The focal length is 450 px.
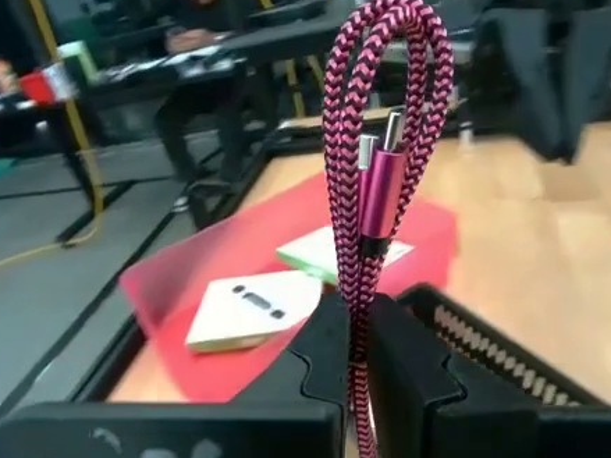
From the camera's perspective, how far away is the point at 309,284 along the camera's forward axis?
1.381ft

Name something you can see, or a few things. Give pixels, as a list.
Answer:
- maroon cord [383, 194]

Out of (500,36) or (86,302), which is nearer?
(500,36)

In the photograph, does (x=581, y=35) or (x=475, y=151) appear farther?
(x=475, y=151)

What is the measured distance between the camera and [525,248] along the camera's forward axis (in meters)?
0.42

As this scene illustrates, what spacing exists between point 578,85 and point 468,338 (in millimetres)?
169

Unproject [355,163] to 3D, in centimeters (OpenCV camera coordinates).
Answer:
(1.0, -1.3, 8.9)

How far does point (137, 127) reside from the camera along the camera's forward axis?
12.375 feet

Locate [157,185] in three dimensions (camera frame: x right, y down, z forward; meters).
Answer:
(-1.025, -0.299, 3.165)

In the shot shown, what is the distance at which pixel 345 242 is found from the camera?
0.309 feet

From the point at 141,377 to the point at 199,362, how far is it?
0.180 feet

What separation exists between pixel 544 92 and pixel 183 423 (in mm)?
223

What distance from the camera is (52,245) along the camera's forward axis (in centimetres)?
276.7

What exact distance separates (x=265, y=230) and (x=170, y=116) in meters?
2.25

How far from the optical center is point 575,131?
0.626 ft

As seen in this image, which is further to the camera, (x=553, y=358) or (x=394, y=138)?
(x=553, y=358)

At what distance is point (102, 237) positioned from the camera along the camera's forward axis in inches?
105.83

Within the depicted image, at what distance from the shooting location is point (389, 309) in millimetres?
95
